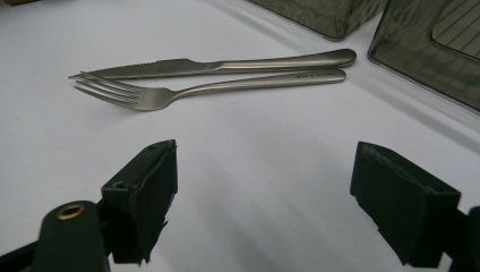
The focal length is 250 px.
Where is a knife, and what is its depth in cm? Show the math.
Pixel: (341, 58)
Edge pixels: (94, 73), (354, 57)
Size in pixels = sqrt((354 - 94)**2 + (73 - 57)**2) = 260 px
Real size ~ 21.2 cm
Depth = focal length * real size / size in pixels = 250 * 21.2 / 260 = 20.4 cm
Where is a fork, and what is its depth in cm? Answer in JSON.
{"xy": [140, 99], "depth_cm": 18.7}
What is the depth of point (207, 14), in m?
0.26
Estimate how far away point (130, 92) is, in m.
0.19
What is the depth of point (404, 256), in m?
0.07
